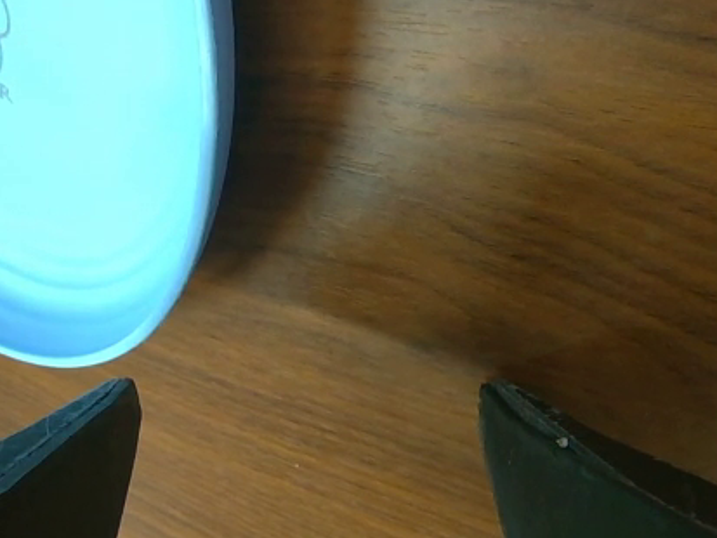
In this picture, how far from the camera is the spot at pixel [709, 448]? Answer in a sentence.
It's about 133 mm away.
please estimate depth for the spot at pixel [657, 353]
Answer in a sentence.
That's 129 mm.
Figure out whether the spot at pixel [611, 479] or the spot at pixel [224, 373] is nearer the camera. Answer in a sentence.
The spot at pixel [611, 479] is nearer the lens.
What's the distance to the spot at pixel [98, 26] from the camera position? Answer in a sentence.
It's roughly 151 mm from the lens.
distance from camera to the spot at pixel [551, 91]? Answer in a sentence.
It's roughly 117 mm from the lens.
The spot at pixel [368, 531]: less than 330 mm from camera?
yes
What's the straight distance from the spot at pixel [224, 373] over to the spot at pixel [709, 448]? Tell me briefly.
Looks like 123 mm.
